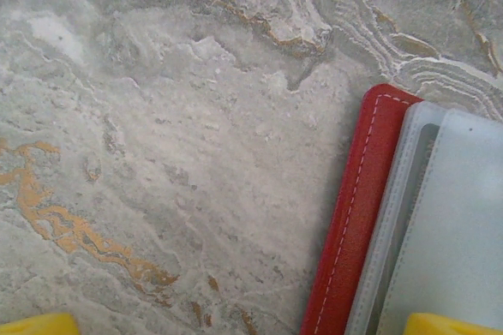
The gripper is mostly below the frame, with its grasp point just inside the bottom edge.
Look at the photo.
[request] How far left or right of the fingertips is the red card holder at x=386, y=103?
[reply] 4.2cm right to line up with the red card holder.
[request] how much further forward from the gripper tips to the red card holder
[reply] Roughly 3.0cm.
